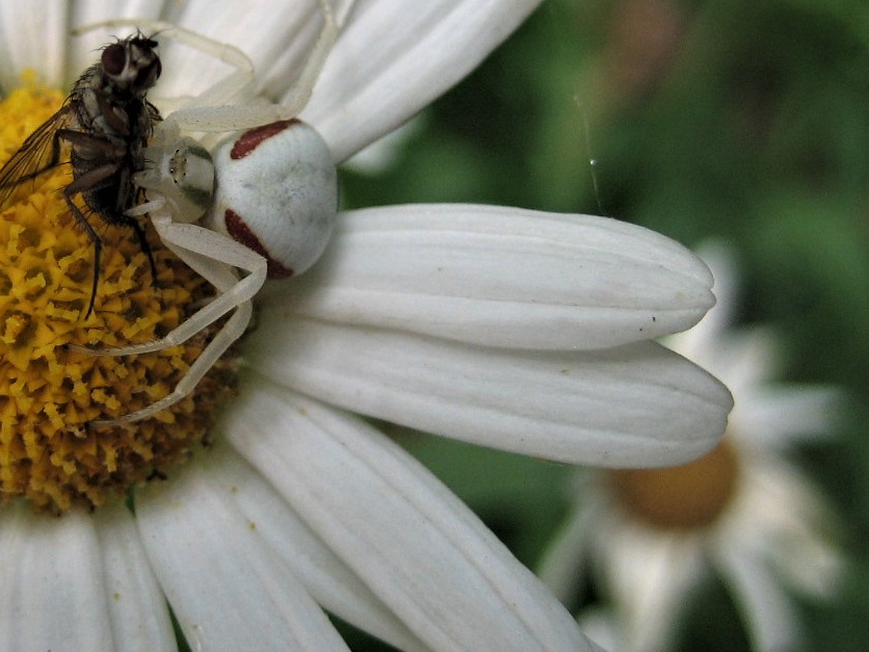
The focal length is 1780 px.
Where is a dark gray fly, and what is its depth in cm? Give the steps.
Location: (90, 146)
Opposite edges: (84, 315), (140, 35)
Size in the image = √((140 - 84)² + (315 - 35)²) = 286 px
Physical size ≈ 1.0 cm
Depth = focal length · physical size / size in the image = 1780 · 1.0 / 286 = 6.2 cm
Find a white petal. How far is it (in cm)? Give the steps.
Location: (506, 391)
Opposite edges: (251, 351), (722, 424)
Size in the image = √((722 - 251)² + (424 - 351)²) = 477 px
Physical size ≈ 1.7 cm
Depth = focal length · physical size / size in the image = 1780 · 1.7 / 477 = 6.3 cm
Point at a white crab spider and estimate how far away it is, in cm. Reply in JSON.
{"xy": [236, 196], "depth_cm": 6.6}
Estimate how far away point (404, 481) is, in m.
0.066
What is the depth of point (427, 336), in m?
0.067
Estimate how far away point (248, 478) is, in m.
0.069
